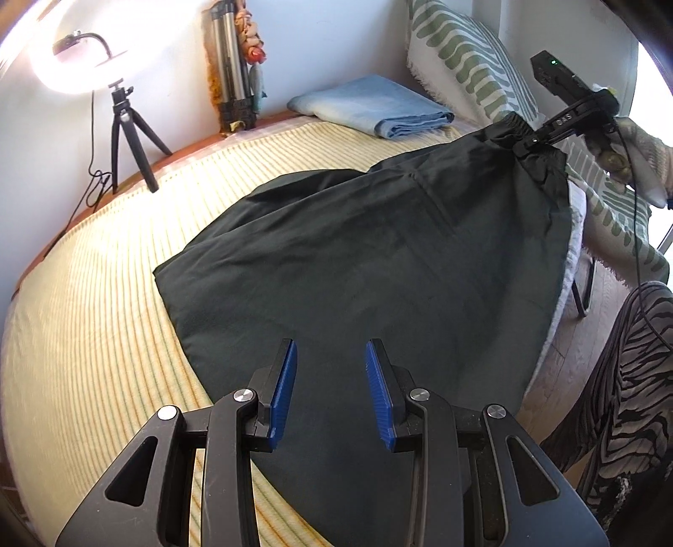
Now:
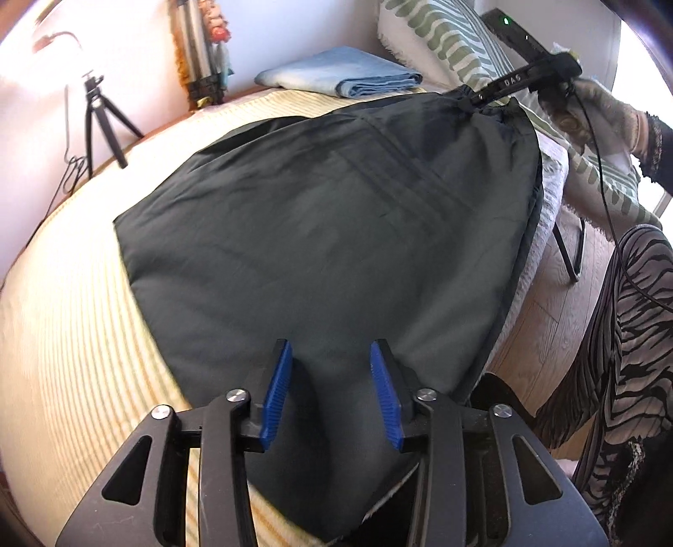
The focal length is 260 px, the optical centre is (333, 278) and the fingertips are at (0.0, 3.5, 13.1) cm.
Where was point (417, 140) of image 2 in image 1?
[463, 202]
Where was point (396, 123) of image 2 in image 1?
[442, 181]
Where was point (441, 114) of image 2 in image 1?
[488, 166]
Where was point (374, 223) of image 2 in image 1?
[422, 303]
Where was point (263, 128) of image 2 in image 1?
[312, 181]
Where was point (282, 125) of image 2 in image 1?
[333, 182]
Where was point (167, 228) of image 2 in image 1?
[213, 294]
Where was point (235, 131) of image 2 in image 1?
[284, 179]
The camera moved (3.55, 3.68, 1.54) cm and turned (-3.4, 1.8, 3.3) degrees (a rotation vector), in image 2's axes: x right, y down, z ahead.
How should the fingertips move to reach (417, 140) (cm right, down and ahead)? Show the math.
Match in image 1: (463, 202)
Lens distortion: too large to triangulate
Estimated depth ≈ 20.1 cm
Right of the camera ≈ 7.5 cm
Down from the camera ≈ -12.4 cm
Offset = (right, down, depth) - fingertips = (7.5, -12.4, 20.1) - (0.0, 3.5, 13.1) = (7.5, -15.9, 7.0) cm
Between the fingers? no
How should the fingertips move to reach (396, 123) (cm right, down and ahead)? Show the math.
Match in image 1: (442, 181)
Lens distortion: too large to triangulate
Estimated depth ≈ 21.3 cm
Right of the camera ≈ 6.0 cm
Down from the camera ≈ -14.9 cm
Offset = (right, down, depth) - fingertips = (6.0, -14.9, 21.3) - (0.0, 3.5, 13.1) = (6.0, -18.4, 8.2) cm
Between the fingers? no
